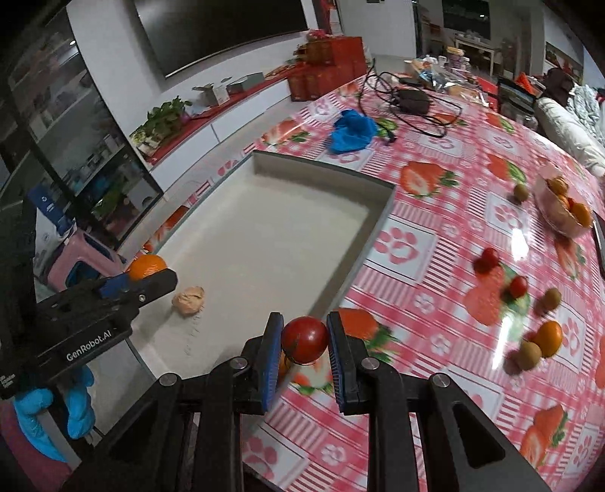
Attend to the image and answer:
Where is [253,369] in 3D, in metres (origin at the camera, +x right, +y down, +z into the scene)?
(-0.018, 0.039, 0.074)

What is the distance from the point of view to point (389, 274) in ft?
0.68

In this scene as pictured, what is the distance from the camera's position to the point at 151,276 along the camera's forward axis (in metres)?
0.14

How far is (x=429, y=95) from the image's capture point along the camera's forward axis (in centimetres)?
42.3

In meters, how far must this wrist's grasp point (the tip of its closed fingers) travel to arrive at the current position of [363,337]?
0.07

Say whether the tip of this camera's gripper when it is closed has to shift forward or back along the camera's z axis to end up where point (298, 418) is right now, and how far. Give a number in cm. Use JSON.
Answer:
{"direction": "forward", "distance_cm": 2.3}

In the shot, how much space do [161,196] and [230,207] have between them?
4.372 feet

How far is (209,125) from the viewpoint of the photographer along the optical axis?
132.5cm

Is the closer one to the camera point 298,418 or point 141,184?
point 298,418

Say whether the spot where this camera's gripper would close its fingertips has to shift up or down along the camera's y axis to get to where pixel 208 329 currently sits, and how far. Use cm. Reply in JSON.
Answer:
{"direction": "down", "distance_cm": 3.1}

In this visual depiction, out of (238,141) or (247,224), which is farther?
(238,141)

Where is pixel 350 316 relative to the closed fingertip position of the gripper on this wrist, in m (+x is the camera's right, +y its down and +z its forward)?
(0.038, 0.013, 0.063)

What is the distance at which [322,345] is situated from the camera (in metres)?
0.11

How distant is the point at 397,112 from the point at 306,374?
1.594 ft

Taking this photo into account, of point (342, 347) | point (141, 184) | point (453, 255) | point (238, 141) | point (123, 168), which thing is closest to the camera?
point (342, 347)

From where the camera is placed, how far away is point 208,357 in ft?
0.62

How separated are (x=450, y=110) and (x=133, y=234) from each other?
1.65 m

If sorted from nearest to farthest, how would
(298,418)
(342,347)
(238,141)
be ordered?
(342,347) < (298,418) < (238,141)

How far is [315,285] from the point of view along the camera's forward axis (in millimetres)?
212

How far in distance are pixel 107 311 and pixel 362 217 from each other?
9.42 inches

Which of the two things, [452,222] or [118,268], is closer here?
[452,222]

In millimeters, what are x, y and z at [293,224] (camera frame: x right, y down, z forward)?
(-13, -37, 256)

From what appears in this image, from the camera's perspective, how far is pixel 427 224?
226 millimetres

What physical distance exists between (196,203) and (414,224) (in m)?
0.26

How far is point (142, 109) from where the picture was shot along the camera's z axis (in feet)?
3.40

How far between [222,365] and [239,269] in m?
0.17

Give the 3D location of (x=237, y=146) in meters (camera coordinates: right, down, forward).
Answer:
(-0.477, -0.798, 1.475)
